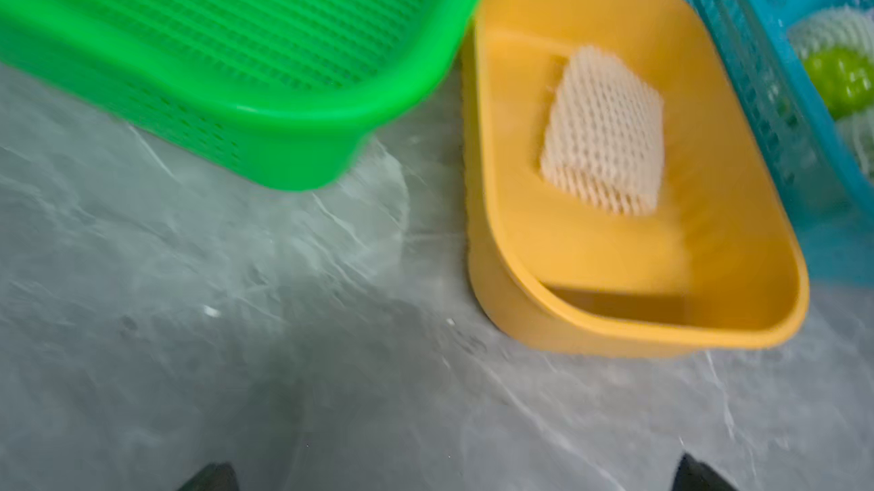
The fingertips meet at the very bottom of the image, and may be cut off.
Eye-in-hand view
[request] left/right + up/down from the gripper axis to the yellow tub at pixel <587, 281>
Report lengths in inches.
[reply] Right by 2.7 in / down by 2.1 in
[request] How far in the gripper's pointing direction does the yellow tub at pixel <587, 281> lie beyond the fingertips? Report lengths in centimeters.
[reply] 15.4 cm
